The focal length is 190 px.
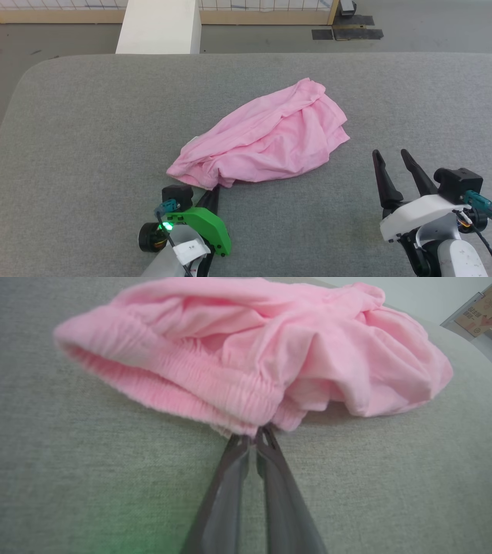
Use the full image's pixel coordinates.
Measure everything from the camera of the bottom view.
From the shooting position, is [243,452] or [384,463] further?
[384,463]

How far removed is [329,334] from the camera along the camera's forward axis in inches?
3.31

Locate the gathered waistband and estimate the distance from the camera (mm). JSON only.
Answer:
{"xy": [214, 392], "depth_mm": 83}

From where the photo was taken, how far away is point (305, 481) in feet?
0.344

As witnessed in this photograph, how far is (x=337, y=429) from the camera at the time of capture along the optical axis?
128 mm

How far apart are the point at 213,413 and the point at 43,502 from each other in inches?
3.03

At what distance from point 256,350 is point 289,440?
0.197ft

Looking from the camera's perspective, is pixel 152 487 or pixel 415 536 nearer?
pixel 152 487

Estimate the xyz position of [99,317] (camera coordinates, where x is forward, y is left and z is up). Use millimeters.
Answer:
(65, 52, 32)

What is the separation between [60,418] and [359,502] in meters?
0.164

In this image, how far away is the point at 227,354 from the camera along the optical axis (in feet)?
0.280

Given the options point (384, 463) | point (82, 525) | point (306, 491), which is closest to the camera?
point (82, 525)

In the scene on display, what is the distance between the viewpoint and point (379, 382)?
11.5 cm

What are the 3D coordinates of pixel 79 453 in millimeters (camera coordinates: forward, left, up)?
(81, 74, -20)

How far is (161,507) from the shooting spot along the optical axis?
0.265 ft

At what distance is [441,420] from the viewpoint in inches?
6.82

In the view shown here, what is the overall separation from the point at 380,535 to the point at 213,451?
0.354 ft

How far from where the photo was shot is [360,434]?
5.20 inches
